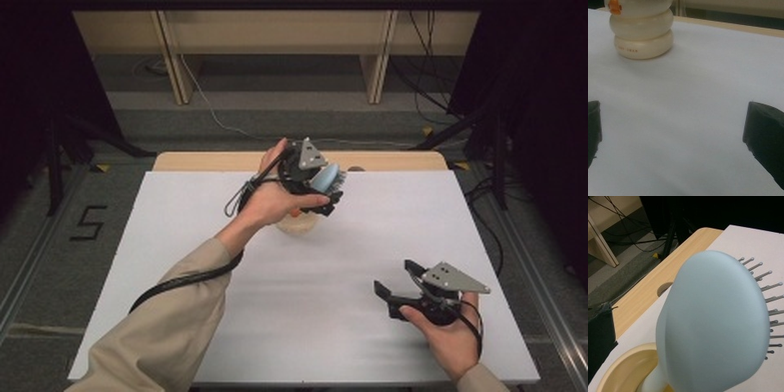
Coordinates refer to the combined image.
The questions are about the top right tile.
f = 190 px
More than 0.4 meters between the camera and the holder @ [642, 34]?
nope
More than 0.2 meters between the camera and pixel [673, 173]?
nope
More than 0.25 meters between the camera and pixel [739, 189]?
nope
